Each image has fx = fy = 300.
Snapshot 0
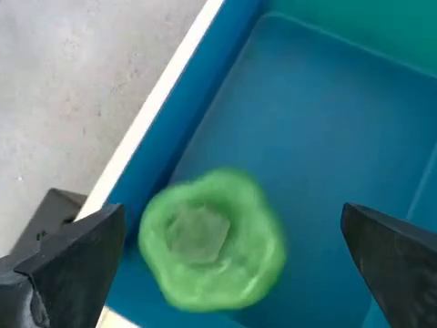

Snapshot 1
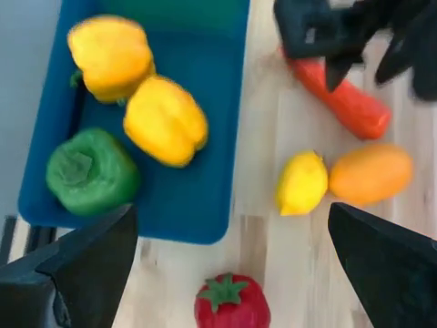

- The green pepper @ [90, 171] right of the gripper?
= Nope.
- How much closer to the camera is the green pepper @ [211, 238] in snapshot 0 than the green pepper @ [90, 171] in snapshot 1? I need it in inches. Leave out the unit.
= 4.4
